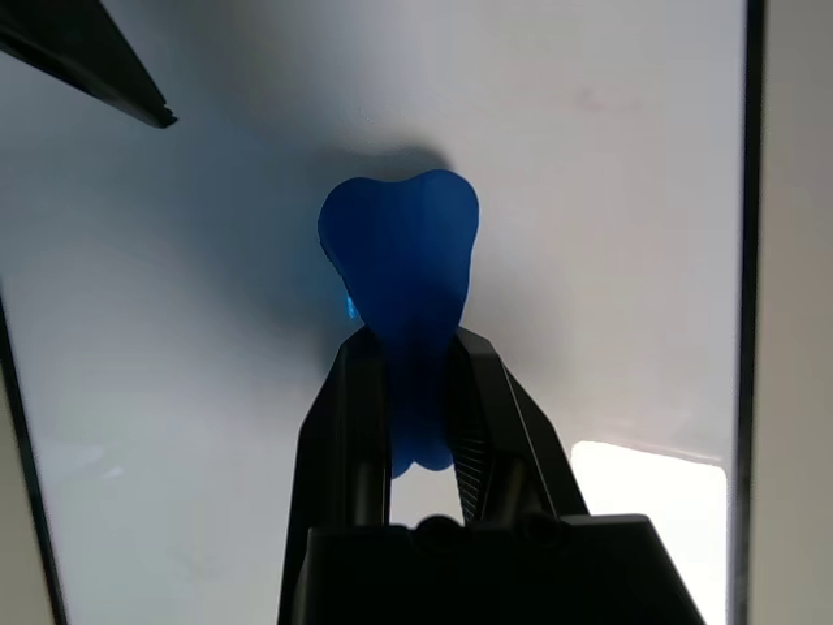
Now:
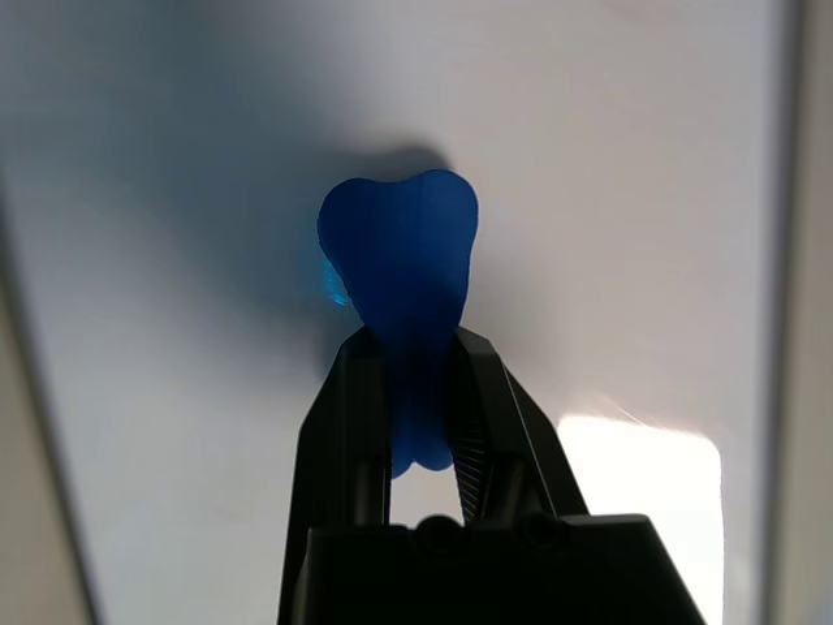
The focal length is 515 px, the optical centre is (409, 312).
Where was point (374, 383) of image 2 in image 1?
on the gripper
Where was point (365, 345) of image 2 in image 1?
on the gripper
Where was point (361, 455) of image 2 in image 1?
on the gripper
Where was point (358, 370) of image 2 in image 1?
on the gripper
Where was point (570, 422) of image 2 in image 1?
hidden
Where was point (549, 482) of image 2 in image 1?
on the gripper
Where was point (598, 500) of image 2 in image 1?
hidden
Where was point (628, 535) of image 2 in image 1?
on the gripper
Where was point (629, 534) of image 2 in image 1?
on the gripper
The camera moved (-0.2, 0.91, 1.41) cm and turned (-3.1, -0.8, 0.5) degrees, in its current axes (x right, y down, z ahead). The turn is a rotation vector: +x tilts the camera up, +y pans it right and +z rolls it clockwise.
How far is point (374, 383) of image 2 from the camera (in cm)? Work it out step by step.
Same point in image 1: it moves with the camera, so can't triangulate
Estimated depth ≈ 10.2 cm
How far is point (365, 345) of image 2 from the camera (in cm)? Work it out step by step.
Same point in image 1: it moves with the camera, so can't triangulate
Estimated depth ≈ 11.9 cm
